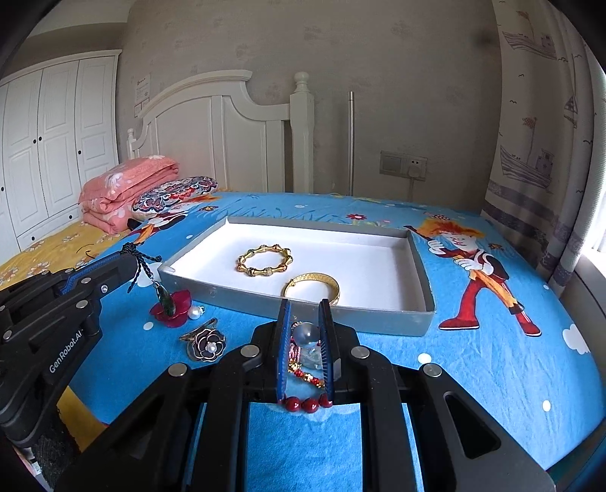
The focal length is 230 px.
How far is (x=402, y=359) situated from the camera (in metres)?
0.17

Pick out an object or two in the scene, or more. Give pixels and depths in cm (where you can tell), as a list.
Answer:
- black flower brooch (207, 343): 16.9 cm
- grey tray (420, 265): 24.4 cm
- black cord (139, 260)
- segmented gold bracelet (264, 259)
- pearl bead (308, 334): 11.2 cm
- dark green pendant (165, 298): 18.4 cm

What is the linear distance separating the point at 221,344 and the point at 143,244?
32.0cm

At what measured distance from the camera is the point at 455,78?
1.733ft

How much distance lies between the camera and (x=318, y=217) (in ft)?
1.50

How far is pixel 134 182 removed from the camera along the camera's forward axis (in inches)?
36.16

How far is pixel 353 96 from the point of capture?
26.08 inches

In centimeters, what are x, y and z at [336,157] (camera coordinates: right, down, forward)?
(12.4, -36.6, 86.9)

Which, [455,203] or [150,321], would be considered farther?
[455,203]

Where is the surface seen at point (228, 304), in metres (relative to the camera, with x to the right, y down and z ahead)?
(-0.077, 0.056, 0.225)

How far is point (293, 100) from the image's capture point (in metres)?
0.76

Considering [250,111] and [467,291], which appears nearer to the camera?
[467,291]

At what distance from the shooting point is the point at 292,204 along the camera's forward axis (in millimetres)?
521

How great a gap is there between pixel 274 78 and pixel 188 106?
531 mm

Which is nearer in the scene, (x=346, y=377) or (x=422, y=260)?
(x=346, y=377)

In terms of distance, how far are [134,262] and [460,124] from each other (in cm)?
94.4

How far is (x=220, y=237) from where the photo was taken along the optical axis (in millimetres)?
355

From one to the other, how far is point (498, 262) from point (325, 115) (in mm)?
791
